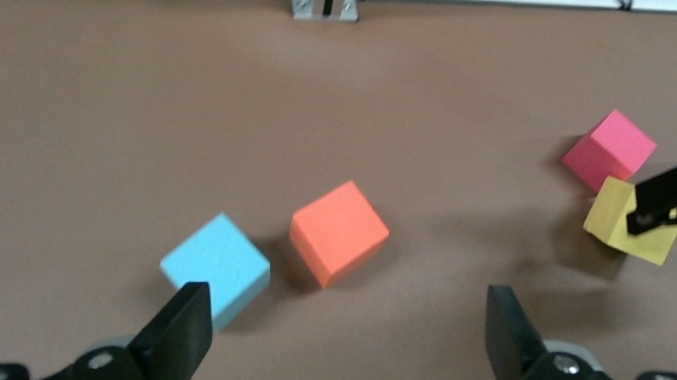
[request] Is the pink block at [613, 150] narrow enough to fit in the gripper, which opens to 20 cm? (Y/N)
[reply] Y
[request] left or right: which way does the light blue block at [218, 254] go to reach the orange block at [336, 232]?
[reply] right
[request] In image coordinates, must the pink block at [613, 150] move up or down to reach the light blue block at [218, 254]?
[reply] down
